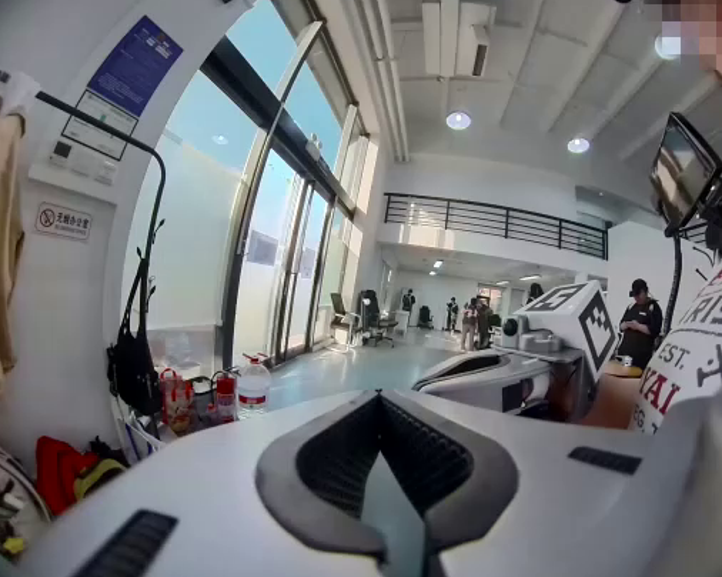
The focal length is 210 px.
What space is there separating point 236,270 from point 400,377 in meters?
2.326

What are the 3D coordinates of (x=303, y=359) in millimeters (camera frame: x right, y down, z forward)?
(-855, 1036, 3059)

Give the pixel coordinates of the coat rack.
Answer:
(156, 214)

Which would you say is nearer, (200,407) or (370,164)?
(200,407)

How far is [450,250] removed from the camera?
4813 millimetres

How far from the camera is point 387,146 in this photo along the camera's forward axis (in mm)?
4674

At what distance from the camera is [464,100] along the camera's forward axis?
147.10 inches

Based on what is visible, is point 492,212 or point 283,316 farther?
point 492,212

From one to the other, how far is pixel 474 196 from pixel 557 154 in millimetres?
3039

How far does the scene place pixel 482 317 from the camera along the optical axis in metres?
3.730

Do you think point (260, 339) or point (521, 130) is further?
point (521, 130)

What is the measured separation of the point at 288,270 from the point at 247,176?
1.130m

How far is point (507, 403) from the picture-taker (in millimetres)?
114

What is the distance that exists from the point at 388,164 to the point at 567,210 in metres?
4.922

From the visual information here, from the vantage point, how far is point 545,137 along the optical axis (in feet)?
13.415

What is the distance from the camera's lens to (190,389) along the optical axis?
1.135 meters

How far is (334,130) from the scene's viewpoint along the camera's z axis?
3.268 m

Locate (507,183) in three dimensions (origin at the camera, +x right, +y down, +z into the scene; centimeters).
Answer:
(371.3, -271.7, 450.4)
